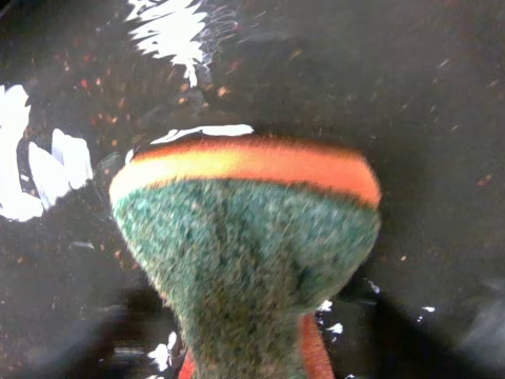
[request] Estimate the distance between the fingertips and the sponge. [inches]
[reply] ~1.5 inches.
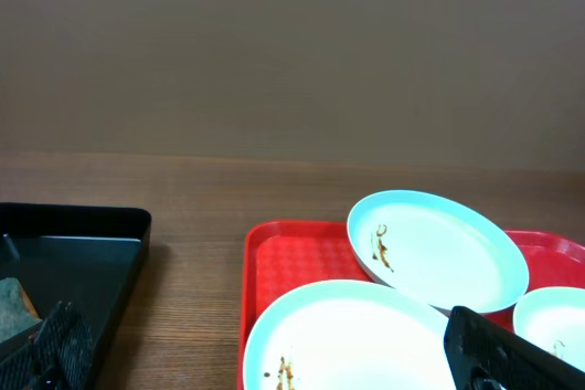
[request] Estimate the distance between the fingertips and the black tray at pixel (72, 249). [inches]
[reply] ~13.7 inches.
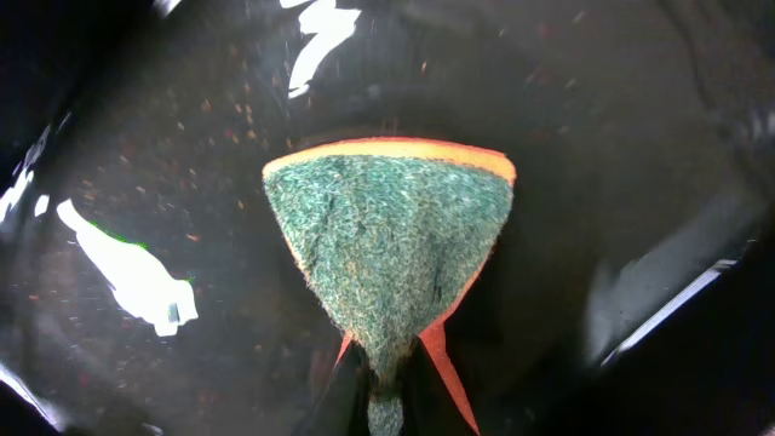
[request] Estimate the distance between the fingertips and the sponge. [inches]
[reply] ~1.5 inches.
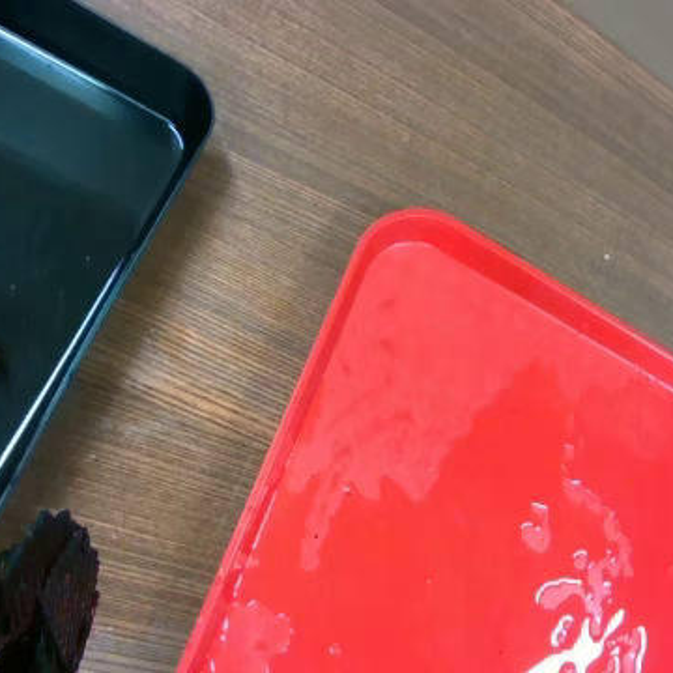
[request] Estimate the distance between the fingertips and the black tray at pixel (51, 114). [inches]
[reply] ~10.9 inches.
